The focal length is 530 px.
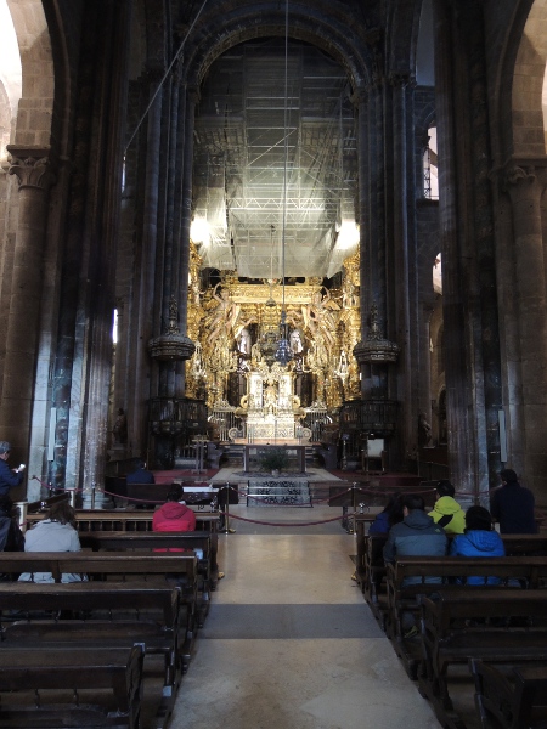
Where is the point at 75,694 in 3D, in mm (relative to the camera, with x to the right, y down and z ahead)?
(-855, 1428, 2273)

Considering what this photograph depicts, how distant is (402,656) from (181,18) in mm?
21168

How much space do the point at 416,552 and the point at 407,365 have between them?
40.1 ft

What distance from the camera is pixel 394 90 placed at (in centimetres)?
1805

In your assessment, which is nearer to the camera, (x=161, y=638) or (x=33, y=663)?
(x=33, y=663)

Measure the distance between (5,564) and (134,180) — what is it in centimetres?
1657

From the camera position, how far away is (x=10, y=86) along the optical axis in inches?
410

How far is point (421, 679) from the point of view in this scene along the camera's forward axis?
11.5 ft

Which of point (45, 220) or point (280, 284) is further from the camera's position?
point (280, 284)

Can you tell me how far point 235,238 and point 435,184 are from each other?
35.6ft

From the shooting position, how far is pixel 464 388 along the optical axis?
10.1m

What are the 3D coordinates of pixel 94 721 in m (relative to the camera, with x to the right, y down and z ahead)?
(-0.76, 1.52, 2.23)

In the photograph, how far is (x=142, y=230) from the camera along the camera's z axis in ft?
55.3

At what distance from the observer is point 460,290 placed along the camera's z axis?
10.4 m

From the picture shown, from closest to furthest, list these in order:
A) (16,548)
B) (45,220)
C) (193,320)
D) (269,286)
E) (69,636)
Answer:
1. (69,636)
2. (16,548)
3. (45,220)
4. (193,320)
5. (269,286)

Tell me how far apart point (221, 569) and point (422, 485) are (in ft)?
18.1

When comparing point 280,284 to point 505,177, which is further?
point 280,284

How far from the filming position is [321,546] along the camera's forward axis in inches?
307

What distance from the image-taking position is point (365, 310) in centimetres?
1773

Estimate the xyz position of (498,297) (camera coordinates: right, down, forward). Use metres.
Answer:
(4.21, -1.26, 9.81)

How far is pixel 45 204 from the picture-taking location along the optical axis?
9648 millimetres

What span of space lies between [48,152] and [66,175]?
0.57 m

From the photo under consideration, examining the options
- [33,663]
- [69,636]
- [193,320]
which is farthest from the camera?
[193,320]
